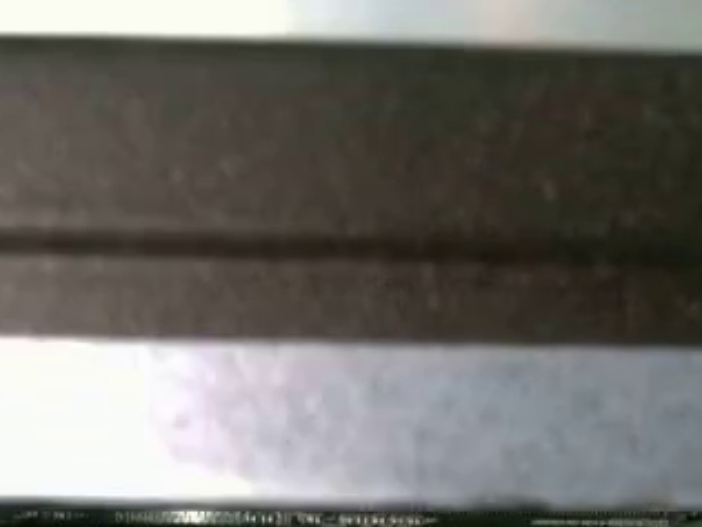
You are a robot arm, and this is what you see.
The image puts the case wall @ <465, 170> at a depth of 1.4 inches.
The 3D distance between pixel <194, 334> and the case wall @ <465, 170> comes to 0.5 inches.
Pixel <365, 356> and pixel <514, 494> sit about 0.3 inches from each other.
The distance from the camera to pixel <365, 356> is 1.4 inches.
From the viewpoint of this photo, pixel <532, 179> is 1.4 inches away.
